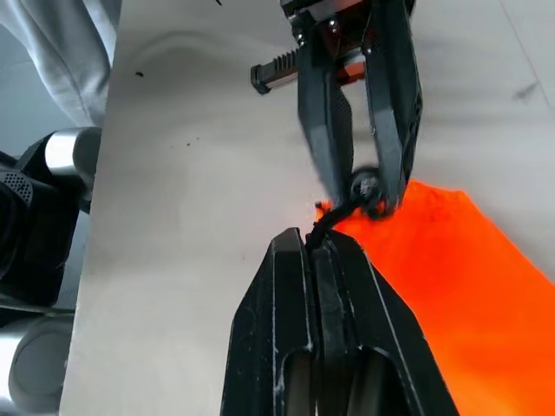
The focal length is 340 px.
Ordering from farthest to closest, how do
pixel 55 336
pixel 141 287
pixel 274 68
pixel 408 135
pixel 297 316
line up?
pixel 55 336
pixel 141 287
pixel 274 68
pixel 408 135
pixel 297 316

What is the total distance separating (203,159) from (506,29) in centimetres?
31.6

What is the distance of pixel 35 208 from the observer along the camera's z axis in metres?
0.355

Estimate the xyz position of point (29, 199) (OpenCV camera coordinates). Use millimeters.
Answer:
(-255, -10, 350)

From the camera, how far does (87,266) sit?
0.235 metres

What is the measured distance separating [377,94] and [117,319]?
0.677 ft

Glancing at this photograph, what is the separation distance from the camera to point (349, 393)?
0.200 ft

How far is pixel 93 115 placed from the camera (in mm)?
830

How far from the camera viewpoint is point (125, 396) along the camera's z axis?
20.3 centimetres

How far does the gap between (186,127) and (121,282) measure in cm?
12.8

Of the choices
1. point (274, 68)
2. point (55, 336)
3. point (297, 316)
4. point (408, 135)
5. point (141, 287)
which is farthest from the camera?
point (55, 336)

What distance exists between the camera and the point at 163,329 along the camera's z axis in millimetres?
217

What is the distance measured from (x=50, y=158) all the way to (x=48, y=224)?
85mm

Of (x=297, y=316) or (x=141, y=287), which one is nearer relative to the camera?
(x=297, y=316)

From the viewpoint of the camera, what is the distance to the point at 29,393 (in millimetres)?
299

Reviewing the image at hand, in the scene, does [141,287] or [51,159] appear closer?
[141,287]

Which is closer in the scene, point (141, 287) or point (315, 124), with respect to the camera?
point (315, 124)

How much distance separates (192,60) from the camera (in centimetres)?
29.9

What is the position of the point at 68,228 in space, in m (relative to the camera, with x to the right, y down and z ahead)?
(-0.242, 0.023, 0.394)

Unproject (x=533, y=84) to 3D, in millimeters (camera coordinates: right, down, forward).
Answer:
(230, -111, 299)

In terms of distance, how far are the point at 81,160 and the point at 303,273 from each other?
0.411 meters

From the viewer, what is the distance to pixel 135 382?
0.675 ft

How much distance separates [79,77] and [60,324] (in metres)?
0.649
